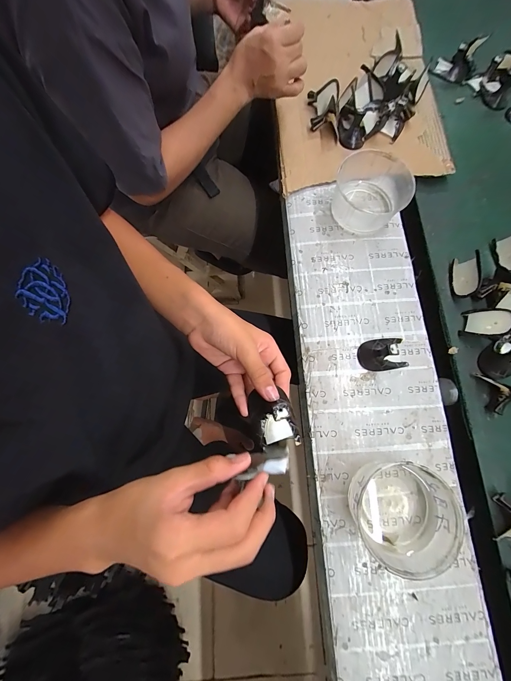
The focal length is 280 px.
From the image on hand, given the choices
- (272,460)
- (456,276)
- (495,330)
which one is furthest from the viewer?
(456,276)

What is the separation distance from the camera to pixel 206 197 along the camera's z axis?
1.996 feet

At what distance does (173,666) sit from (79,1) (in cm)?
159.5

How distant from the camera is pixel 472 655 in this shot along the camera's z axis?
1.128 feet

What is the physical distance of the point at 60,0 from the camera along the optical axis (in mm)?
294

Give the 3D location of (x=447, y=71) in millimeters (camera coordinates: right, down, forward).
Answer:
(400, -561, 587)

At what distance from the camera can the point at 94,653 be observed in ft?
2.845

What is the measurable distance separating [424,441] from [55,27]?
2.234 ft

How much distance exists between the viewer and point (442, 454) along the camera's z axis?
39.7 centimetres

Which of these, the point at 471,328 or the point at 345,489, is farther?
the point at 471,328

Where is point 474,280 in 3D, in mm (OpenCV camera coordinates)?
(349, -95, 447)

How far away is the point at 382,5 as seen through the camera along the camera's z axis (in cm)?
62.9

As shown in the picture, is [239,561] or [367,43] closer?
[239,561]

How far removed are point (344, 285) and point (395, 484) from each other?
297 millimetres

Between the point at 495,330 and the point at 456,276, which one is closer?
the point at 495,330

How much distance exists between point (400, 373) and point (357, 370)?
0.212ft

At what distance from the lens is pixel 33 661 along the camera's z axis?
89.6 centimetres

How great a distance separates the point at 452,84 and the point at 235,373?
0.775 m

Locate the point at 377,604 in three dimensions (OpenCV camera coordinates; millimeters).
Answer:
(153, 333, 354)

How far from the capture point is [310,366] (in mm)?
427

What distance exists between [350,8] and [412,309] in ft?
2.342

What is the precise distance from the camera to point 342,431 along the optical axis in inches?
15.81

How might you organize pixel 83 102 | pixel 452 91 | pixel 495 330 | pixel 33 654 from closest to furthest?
pixel 83 102 < pixel 495 330 < pixel 452 91 < pixel 33 654
